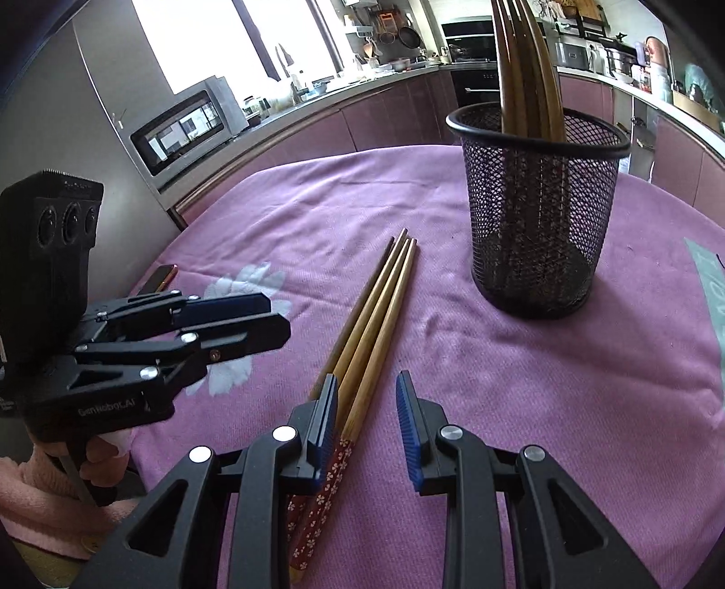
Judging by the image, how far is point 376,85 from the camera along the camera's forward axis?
0.942m

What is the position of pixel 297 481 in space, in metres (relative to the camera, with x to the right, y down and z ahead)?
(-0.018, 0.046, 0.065)

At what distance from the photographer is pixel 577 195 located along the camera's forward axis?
0.074 metres

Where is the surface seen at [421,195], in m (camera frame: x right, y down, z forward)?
(0.053, -0.109, 0.237)

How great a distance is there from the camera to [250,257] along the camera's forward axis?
0.262m

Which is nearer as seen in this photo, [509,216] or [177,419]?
[509,216]

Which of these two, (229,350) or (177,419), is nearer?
(229,350)

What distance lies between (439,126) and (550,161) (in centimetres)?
210.6

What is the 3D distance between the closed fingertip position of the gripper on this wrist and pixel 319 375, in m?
0.030

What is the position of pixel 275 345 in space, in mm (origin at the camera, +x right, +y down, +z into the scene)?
(-42, 15, 127)

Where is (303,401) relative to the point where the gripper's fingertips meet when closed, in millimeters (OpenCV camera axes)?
(-33, 11, 13)

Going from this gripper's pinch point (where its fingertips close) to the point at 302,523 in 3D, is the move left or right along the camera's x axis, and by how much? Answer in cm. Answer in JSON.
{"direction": "left", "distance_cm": 2.8}

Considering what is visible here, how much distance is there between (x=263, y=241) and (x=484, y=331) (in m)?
0.234

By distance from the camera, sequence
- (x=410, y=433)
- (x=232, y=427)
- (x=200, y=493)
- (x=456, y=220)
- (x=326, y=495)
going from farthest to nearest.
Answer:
(x=456, y=220)
(x=232, y=427)
(x=326, y=495)
(x=410, y=433)
(x=200, y=493)

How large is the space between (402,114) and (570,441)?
1.572 m

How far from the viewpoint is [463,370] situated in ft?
0.412

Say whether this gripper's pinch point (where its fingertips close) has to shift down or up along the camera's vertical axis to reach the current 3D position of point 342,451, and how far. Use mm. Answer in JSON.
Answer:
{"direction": "down", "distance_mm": 25}

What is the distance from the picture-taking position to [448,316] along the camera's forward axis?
0.148 meters

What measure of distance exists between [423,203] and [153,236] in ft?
1.584

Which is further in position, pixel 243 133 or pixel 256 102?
pixel 256 102

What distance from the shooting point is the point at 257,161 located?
0.632m

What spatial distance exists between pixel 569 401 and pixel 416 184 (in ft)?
0.761

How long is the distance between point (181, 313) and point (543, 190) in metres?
0.182

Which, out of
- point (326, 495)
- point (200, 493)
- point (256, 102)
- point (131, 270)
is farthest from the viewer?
point (256, 102)

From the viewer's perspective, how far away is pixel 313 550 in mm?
89

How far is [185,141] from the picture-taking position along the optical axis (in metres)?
0.579

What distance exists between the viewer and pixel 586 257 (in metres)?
0.097
